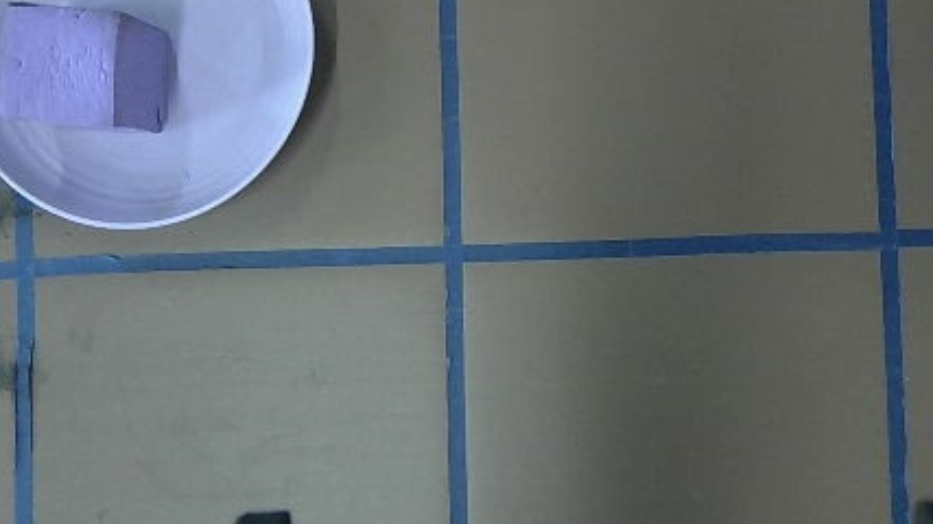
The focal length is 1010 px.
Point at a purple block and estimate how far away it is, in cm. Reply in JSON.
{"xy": [90, 68], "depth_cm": 50.5}
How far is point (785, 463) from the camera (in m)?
0.55
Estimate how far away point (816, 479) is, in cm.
54.9
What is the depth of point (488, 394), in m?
0.56
